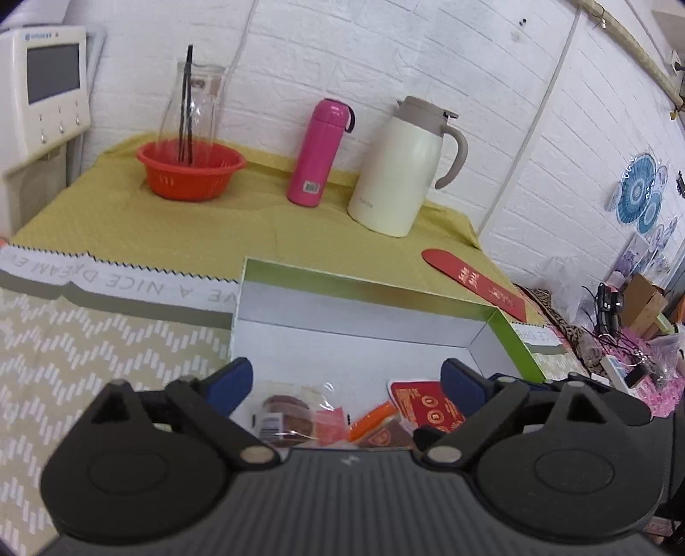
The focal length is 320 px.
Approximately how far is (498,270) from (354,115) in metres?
0.46

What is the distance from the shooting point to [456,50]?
19.63 inches

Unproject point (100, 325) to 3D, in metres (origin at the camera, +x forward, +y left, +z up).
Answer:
(0.209, 0.218, -0.035)

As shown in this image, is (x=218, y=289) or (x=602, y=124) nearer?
(x=218, y=289)

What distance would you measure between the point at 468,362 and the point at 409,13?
618 millimetres

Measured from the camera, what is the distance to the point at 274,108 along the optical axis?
1.697ft

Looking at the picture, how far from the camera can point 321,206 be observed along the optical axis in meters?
0.59

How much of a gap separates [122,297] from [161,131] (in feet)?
0.95

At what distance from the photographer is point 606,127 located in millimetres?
653

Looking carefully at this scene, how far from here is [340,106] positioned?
0.49 metres

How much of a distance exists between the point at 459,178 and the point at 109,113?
2.551ft

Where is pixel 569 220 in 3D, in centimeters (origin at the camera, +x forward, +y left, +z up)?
(84.2, -69.4, 20.8)

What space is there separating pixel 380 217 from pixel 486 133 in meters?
0.34

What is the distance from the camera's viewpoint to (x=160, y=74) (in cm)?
41.1

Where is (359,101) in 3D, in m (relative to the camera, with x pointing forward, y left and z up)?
(0.543, -0.013, 0.352)

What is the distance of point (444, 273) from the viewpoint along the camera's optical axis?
54.6cm

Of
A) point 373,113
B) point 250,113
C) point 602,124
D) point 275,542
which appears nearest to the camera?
point 275,542

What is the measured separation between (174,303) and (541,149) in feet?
2.81

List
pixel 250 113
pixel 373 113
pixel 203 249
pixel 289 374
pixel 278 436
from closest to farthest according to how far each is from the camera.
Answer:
pixel 278 436, pixel 289 374, pixel 203 249, pixel 250 113, pixel 373 113

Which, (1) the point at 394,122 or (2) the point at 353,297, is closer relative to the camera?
(2) the point at 353,297

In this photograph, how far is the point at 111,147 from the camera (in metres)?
0.46

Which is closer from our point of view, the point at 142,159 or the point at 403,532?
the point at 403,532

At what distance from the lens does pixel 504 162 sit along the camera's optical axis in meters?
0.68
